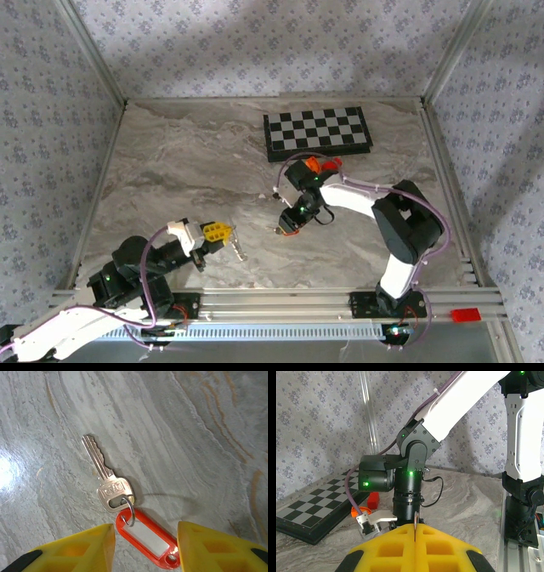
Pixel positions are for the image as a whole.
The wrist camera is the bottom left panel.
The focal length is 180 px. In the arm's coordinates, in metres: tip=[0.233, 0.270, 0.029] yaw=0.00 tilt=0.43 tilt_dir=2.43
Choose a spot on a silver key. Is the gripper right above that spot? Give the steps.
Silver key: at (108, 481)
Where the gripper would land: (153, 518)
Offset right in the image: about -0.029 m
Offset up in the image: about 0.022 m
Image right, in the arm's axes = (cos(yaw), sin(yaw)) = (cos(0.00), sin(0.00)) = (1.000, 0.000)
Image up, in the arm's axes = (-sin(yaw), cos(yaw)) = (0.000, 1.000)
Move = offset right * image right + offset up * image up = -0.029 * (1.000, 0.000) + 0.022 * (0.000, 1.000) = (-0.029, 0.022) m
Goal = tip + move = (0.233, 0.270) + (-0.029, 0.022) = (0.204, 0.292) m
Length of the move = sqrt((-0.029)^2 + 0.022^2) = 0.036 m
Lined up (within 0.02 m)? 0.036 >= 0.02, so no
